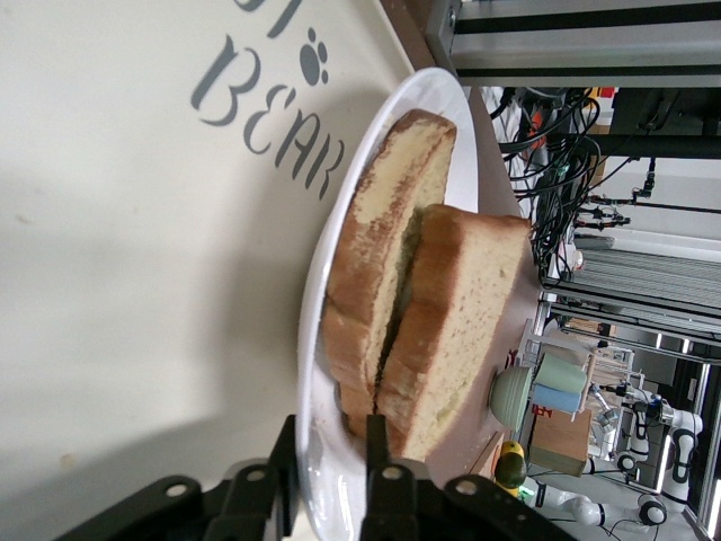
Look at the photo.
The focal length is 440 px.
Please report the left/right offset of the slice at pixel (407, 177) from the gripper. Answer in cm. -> Right: 2.5cm
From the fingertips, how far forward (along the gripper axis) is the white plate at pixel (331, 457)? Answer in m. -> 0.010m
